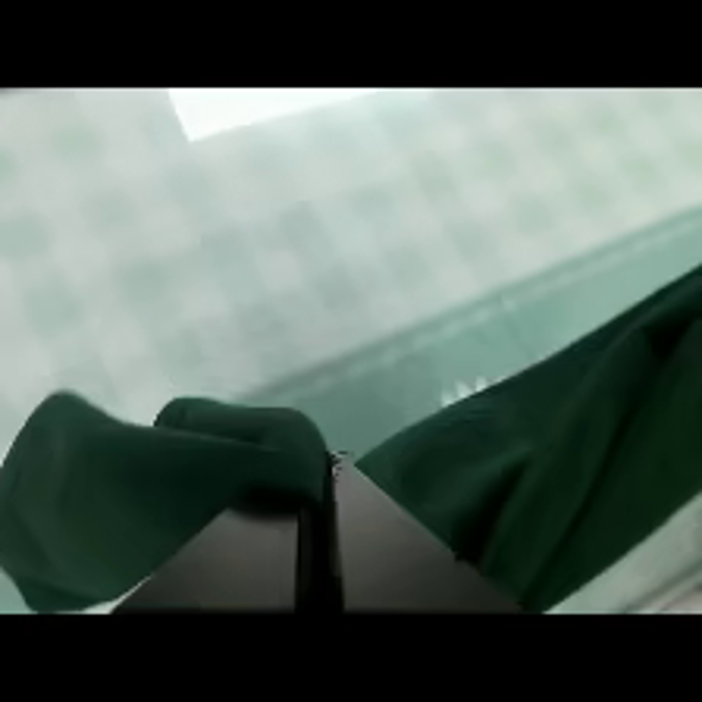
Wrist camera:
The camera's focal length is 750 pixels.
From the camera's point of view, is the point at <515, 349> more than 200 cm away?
No

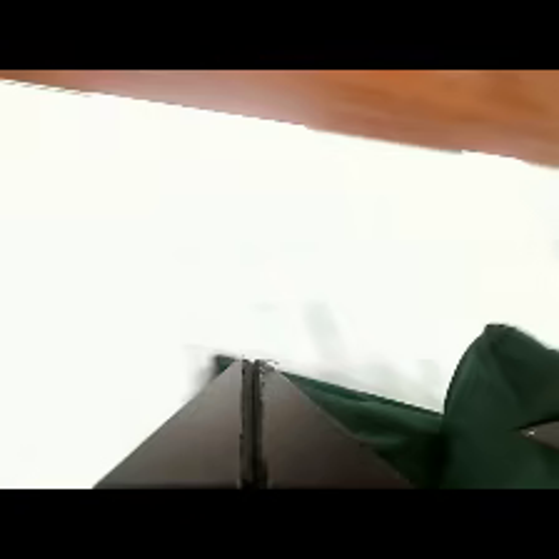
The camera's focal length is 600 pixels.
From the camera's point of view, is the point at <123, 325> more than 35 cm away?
Yes

